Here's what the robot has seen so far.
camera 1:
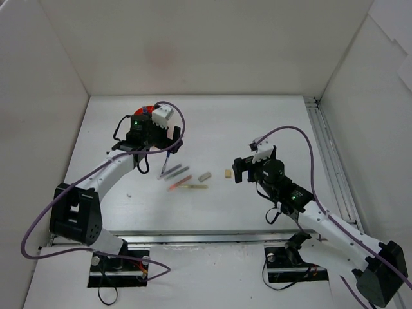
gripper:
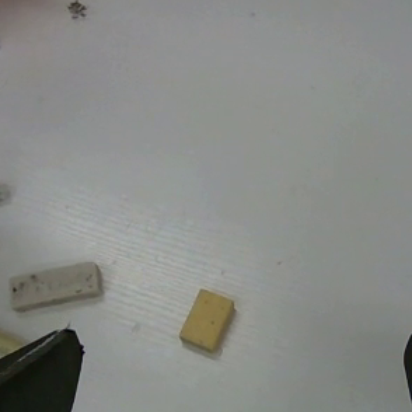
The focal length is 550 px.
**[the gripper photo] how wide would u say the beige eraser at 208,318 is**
Roughly 2.5 centimeters

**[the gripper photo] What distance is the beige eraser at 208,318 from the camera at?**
Roughly 32.3 centimeters

